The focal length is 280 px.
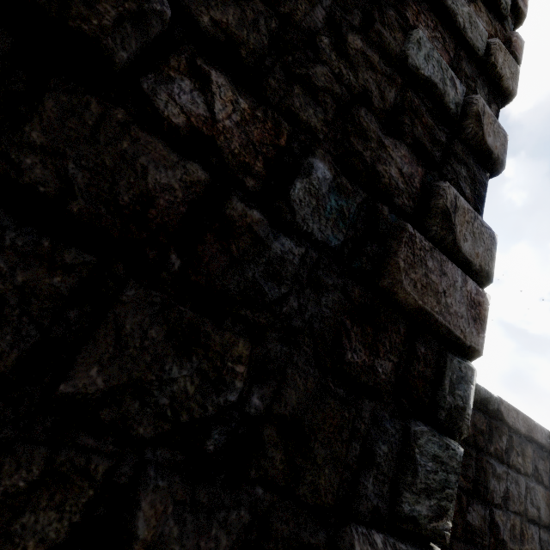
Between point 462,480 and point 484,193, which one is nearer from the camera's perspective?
point 484,193

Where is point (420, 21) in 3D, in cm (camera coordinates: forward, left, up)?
(177, -94, 163)

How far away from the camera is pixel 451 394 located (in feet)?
3.97

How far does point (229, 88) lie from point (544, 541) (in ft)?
18.0

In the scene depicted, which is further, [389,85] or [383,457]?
[389,85]

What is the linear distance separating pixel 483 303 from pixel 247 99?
1.49 meters

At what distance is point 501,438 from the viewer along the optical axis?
10.4ft

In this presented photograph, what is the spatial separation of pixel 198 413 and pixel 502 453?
13.2 feet

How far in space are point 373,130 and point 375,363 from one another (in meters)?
1.10

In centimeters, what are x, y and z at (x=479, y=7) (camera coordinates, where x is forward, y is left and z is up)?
(225, -168, 219)

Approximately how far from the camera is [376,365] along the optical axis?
110cm

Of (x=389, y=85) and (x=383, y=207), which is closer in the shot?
(x=383, y=207)

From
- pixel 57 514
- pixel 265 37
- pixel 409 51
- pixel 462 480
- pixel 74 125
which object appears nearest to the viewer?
pixel 57 514

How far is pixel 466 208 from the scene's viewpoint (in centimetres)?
149

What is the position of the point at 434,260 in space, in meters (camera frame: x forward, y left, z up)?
(1.29, -0.75, 0.07)

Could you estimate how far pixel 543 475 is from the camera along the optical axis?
11.2 ft

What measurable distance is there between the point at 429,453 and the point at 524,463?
11.8 ft

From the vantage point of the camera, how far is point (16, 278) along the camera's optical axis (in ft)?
2.16

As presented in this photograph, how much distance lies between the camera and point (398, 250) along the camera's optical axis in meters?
1.19

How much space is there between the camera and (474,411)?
3059 millimetres

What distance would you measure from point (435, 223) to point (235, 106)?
104 cm

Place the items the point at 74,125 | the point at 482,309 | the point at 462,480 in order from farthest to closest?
the point at 462,480 → the point at 482,309 → the point at 74,125

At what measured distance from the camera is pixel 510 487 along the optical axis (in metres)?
3.10
